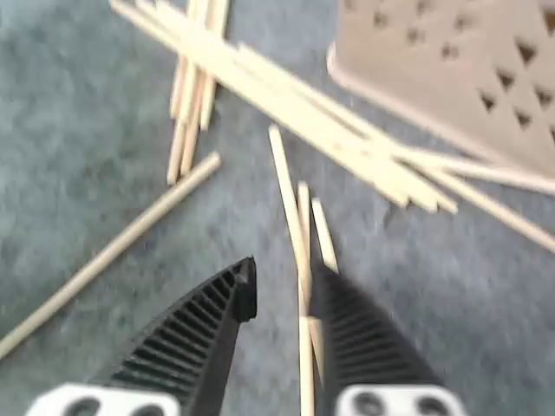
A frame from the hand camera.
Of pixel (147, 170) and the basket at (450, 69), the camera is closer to the basket at (450, 69).
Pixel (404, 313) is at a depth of 17.8cm.
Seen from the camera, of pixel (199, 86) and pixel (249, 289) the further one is pixel (199, 86).
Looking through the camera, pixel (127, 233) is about 19.4cm away.
